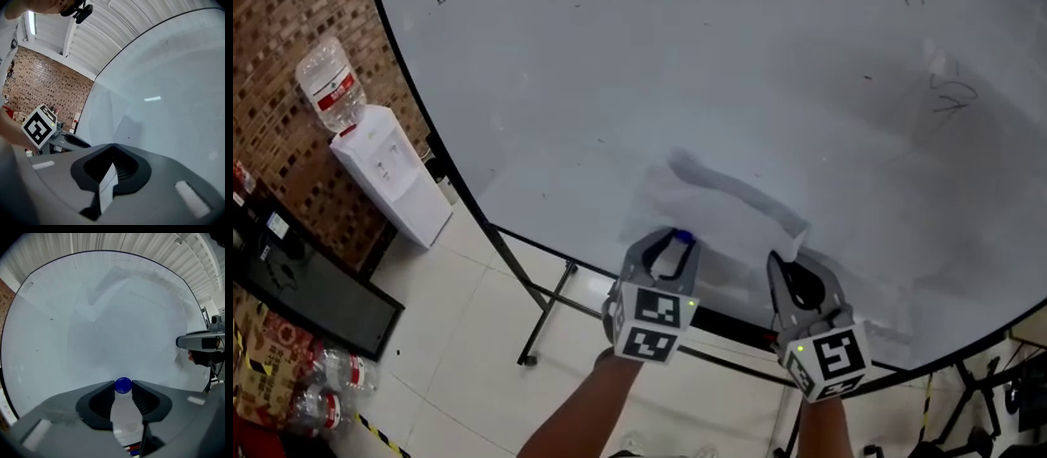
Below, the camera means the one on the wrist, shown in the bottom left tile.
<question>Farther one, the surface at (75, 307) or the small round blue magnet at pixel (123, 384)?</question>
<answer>the surface at (75, 307)</answer>
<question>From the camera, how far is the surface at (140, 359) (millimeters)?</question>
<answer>124mm</answer>
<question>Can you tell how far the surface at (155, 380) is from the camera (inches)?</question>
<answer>4.9in</answer>
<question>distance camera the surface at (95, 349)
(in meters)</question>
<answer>0.116m</answer>
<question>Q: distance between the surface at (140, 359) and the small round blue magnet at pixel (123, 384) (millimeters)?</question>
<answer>60mm</answer>
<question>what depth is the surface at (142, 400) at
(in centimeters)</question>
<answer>6.1cm</answer>
